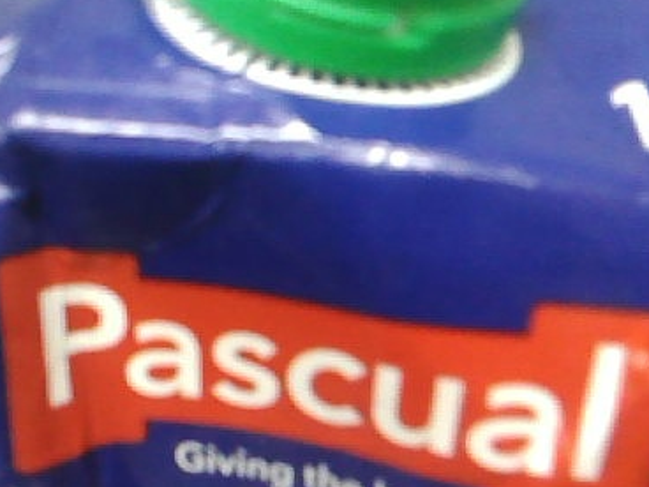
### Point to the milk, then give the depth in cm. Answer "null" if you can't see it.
column 335, row 406, 6.4 cm

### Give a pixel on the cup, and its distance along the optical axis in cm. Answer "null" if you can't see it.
null

